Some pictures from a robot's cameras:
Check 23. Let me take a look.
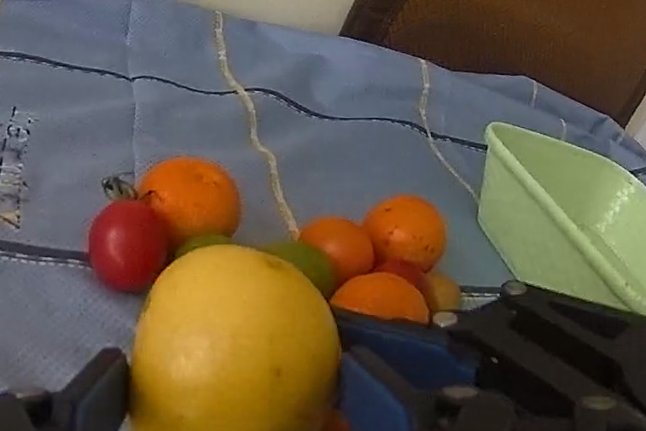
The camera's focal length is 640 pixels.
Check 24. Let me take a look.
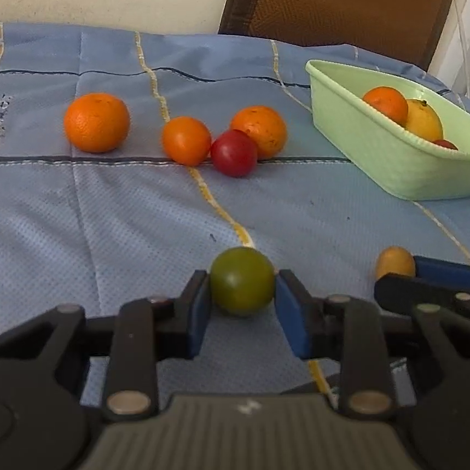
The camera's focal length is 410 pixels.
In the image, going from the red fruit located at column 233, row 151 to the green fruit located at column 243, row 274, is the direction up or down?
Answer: down
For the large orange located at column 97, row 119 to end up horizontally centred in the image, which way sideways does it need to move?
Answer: right
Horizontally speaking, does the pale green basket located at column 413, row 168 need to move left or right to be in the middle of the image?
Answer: left
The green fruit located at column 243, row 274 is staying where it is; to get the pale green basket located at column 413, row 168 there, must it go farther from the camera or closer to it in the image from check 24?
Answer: closer
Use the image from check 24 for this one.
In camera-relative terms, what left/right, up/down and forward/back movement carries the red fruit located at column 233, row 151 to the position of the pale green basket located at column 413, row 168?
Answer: right: 120 millimeters, down: 8 millimeters and forward: 21 millimeters
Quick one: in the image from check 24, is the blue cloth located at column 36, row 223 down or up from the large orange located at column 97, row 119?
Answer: down
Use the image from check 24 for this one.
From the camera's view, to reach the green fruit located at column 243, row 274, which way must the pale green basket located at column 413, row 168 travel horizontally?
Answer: left
